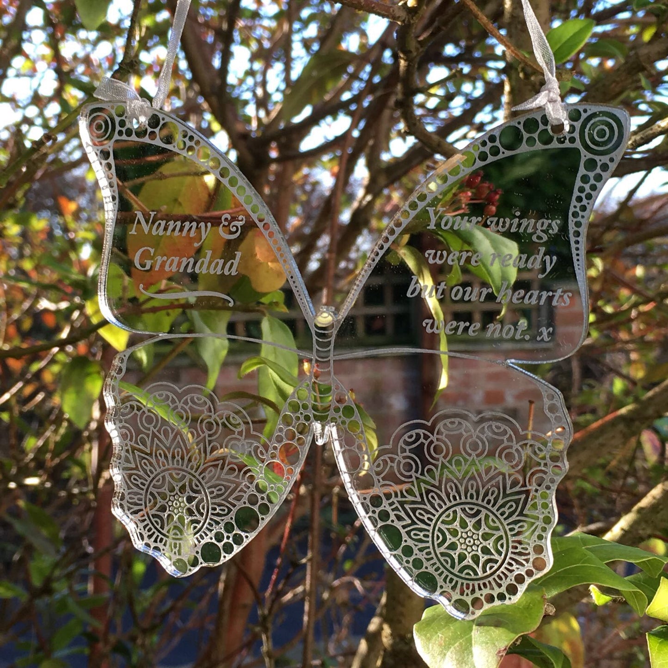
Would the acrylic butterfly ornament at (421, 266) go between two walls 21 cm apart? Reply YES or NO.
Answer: YES
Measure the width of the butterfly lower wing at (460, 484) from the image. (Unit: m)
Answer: 0.046 m
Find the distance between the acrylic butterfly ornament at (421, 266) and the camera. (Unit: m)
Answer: 0.203 m
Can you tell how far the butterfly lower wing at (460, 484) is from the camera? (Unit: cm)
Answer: 20.3 cm
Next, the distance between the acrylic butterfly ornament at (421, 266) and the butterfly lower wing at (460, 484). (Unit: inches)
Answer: 1.8 in
